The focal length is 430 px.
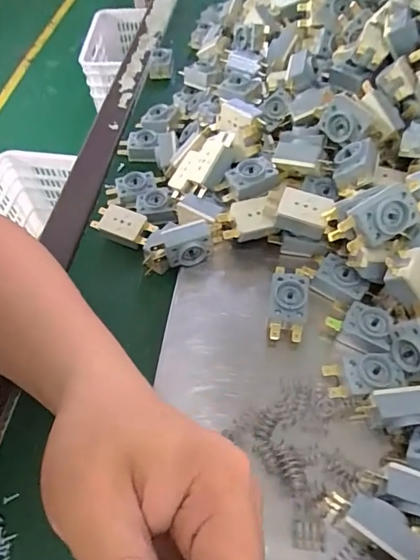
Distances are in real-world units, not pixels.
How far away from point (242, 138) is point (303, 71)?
0.268 feet

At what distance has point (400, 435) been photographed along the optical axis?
0.262 metres

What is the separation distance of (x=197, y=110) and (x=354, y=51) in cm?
15.7

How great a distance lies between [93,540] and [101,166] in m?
0.478

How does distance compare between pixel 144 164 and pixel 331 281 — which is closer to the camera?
pixel 331 281

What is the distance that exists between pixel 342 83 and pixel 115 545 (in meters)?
0.389

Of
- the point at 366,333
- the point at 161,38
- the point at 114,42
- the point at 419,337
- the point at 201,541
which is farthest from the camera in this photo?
the point at 114,42

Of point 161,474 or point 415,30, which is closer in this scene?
point 161,474

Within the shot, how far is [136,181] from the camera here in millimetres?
408

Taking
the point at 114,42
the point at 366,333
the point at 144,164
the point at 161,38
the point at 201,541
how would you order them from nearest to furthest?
the point at 201,541
the point at 366,333
the point at 144,164
the point at 161,38
the point at 114,42

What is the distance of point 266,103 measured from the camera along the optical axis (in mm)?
391

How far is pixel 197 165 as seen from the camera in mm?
362

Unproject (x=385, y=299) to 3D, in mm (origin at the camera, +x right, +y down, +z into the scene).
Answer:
(119, 14, 294)

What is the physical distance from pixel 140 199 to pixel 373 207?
0.691 ft

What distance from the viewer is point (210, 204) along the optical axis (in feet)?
1.140

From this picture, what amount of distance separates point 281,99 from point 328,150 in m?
0.078

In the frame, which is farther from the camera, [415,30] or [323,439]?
[415,30]

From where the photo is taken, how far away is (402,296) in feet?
0.888

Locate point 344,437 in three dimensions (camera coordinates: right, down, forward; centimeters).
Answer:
(8.5, 10.0, 27.1)

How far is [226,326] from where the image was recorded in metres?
0.312

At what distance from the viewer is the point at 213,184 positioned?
0.350 m

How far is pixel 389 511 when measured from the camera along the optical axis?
0.732 ft

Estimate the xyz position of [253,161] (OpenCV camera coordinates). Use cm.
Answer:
(3.4, -9.3, 34.3)
